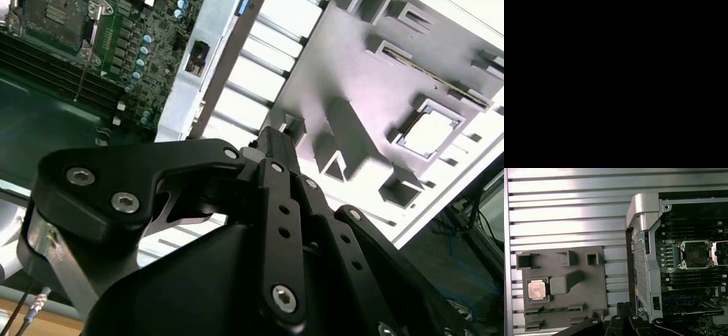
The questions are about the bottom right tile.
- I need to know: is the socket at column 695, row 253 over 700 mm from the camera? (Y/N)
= N
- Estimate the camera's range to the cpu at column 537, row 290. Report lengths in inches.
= 13.7
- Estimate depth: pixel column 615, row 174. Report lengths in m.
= 0.382
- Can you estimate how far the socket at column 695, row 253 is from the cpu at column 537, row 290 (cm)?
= 41.9
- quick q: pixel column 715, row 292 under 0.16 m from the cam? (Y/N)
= N
